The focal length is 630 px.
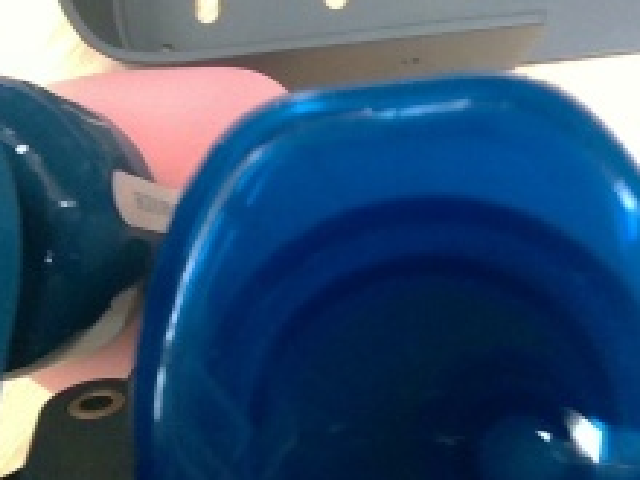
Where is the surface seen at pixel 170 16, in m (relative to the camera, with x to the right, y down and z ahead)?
(-0.047, -0.070, 0.202)

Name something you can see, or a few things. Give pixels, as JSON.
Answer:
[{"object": "blue cup", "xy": [434, 365]}]

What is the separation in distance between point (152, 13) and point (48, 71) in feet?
0.132

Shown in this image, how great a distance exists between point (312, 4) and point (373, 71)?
36 millimetres

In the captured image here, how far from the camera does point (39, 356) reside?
8.1 centimetres

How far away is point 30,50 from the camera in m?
0.211

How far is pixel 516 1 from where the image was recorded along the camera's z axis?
191 millimetres

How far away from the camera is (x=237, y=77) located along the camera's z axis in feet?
0.434

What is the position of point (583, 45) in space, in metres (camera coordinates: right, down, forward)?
(0.078, -0.058, 0.188)

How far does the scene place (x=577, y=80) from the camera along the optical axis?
0.623 feet

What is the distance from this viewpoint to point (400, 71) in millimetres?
182

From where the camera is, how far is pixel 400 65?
0.178m

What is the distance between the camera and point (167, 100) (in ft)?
0.402

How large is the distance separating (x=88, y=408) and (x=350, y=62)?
0.122 metres
